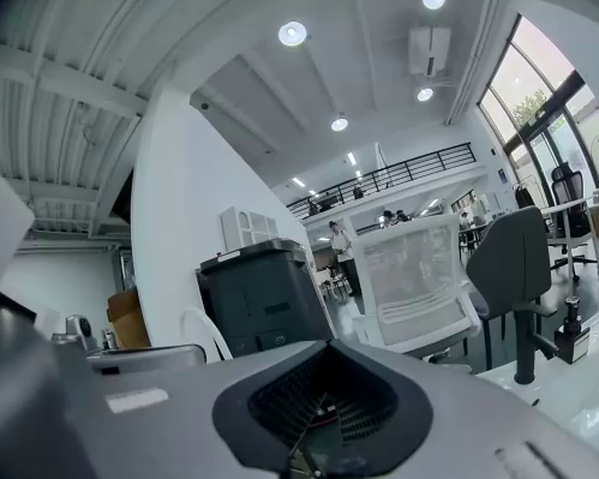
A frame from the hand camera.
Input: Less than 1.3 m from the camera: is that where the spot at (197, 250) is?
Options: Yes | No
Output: No
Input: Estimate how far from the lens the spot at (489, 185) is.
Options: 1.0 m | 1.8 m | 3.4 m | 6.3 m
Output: 3.4 m
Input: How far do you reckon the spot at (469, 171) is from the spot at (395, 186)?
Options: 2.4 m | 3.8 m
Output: 2.4 m
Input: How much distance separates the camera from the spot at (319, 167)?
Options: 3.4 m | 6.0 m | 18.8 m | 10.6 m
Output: 6.0 m
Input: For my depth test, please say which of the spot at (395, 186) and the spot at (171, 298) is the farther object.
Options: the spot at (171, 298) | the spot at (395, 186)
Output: the spot at (395, 186)
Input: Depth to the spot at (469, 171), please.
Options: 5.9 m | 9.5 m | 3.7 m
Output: 3.7 m
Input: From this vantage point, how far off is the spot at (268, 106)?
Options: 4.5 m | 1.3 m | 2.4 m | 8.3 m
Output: 4.5 m
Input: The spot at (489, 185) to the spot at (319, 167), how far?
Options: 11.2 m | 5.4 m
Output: 5.4 m
